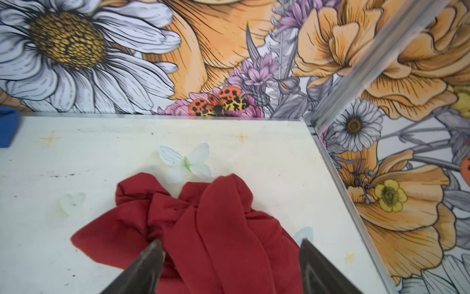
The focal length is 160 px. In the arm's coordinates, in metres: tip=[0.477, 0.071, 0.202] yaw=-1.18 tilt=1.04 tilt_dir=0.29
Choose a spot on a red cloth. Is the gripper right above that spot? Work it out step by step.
Red cloth: pixel (230, 249)
Where the gripper would land: (212, 257)
Error right in the picture ≈ 0.021 m
Error up in the picture ≈ 0.008 m
Picture right, in the arm's axes = (cos(yaw), sin(yaw)) = (cos(-1.18), sin(-1.18)) = (0.381, -0.925)
Picture up, in the arm's axes = (-sin(yaw), cos(yaw)) = (0.925, 0.381)
Move = error right × picture right + error up × picture up = 0.021 × (0.381, -0.925) + 0.008 × (0.925, 0.381) = (0.015, -0.016) m
New position = tip + move = (0.477, 0.071) + (0.015, -0.016) = (0.492, 0.055) m
Distance to move = √(0.015² + (-0.016)²) = 0.022 m
Lined up (within 0.02 m)? 0.022 ≥ 0.02, so no
